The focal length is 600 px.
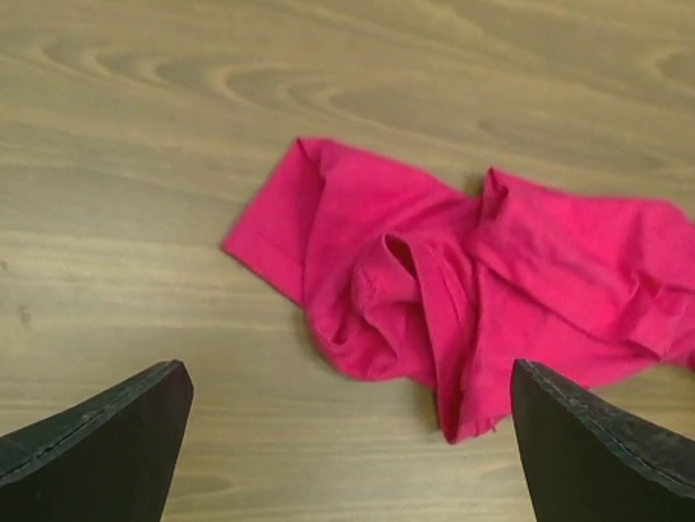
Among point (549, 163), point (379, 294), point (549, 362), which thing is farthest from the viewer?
point (549, 163)

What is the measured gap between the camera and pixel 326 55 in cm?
34.2

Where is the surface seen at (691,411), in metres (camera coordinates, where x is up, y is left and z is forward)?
(-0.106, -0.242, 0.400)

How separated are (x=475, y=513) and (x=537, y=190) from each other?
195mm

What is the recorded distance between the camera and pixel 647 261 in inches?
13.69

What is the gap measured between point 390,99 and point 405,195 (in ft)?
0.200

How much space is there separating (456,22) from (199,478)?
302 mm

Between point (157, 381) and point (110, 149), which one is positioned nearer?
point (157, 381)

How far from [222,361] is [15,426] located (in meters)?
0.099

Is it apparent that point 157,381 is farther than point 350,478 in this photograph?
No

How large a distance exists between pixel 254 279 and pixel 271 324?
0.026 metres

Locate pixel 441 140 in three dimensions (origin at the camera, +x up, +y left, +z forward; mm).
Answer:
(71, -56, 358)

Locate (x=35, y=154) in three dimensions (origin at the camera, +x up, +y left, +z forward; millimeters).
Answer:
(50, 148, 292)

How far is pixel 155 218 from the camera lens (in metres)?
0.305

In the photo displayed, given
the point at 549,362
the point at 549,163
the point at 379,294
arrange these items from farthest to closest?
1. the point at 549,163
2. the point at 549,362
3. the point at 379,294

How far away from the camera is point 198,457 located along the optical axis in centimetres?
29.9

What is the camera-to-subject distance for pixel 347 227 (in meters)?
0.319

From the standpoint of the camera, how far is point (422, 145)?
35.4 cm

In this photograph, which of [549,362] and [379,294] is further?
[549,362]

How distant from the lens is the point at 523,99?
380 mm

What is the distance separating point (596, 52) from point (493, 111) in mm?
96

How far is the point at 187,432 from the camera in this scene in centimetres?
29.9

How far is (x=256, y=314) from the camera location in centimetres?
31.5
